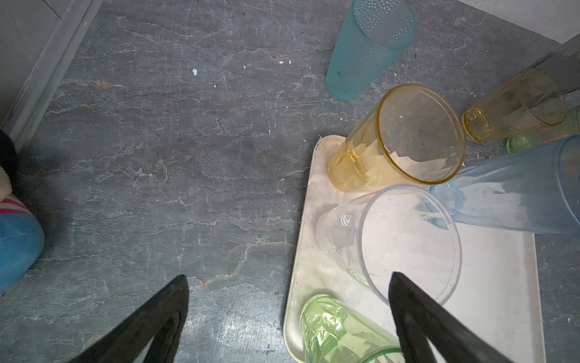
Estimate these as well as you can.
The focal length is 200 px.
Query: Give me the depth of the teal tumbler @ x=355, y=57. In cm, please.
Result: Roughly 24.3cm
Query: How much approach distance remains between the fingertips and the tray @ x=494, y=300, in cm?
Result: Roughly 12.8cm
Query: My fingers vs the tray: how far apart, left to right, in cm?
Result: 30.6cm to the right
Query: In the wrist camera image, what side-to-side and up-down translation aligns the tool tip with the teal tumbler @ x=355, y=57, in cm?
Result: 7.9cm to the right, then 9.4cm up
